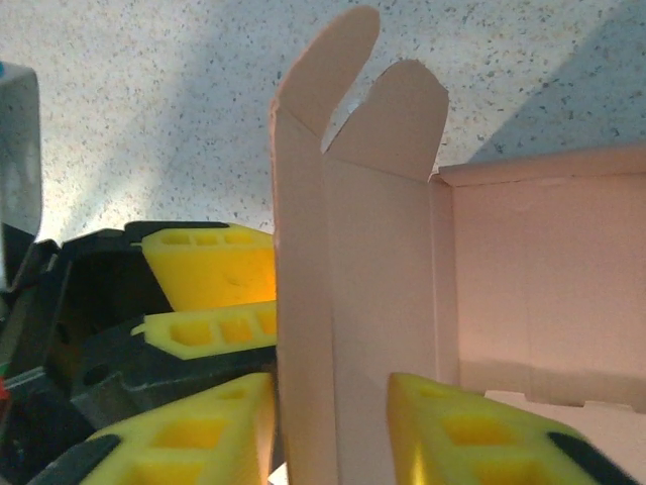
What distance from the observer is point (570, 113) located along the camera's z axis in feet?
0.671

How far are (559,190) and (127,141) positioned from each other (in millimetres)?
337

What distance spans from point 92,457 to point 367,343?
90 mm

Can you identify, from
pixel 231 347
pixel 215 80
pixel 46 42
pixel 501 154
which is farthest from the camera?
pixel 46 42

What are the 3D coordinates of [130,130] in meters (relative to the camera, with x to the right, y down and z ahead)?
(-0.171, -0.102, 0.347)

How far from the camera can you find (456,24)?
22.6 centimetres

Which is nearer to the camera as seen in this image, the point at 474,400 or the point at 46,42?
the point at 474,400

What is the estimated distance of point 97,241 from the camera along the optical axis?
0.138 meters

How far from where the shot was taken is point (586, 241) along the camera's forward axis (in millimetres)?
197

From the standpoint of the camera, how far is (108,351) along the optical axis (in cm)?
9.6

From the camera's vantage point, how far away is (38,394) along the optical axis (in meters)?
0.089

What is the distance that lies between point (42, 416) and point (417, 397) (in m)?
0.086

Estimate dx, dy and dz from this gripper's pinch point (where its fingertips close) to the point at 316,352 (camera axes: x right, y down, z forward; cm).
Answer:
(-0.3, -0.7, 0.9)

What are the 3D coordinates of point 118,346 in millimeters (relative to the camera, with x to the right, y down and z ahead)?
(-51, 25, 97)

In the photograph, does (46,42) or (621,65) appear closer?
(621,65)

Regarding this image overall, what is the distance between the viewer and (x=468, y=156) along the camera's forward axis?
0.228 meters

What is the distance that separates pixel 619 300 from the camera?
193mm

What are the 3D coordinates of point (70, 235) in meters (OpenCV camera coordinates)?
(-0.255, -0.011, 0.393)

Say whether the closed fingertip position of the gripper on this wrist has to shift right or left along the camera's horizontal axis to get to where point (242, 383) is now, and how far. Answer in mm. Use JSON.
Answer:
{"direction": "left", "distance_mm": 19}

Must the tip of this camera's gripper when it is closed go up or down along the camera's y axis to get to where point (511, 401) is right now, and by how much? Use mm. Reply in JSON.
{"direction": "down", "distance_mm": 52}

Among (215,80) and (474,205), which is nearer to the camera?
(474,205)

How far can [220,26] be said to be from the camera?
0.978 ft

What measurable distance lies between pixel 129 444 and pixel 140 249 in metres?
0.089

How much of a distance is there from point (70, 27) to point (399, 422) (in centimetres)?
46.4

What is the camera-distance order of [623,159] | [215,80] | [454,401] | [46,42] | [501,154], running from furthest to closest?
[46,42] → [215,80] → [501,154] → [623,159] → [454,401]

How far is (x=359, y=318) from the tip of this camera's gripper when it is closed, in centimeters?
3.8

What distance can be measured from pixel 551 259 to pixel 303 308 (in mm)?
165
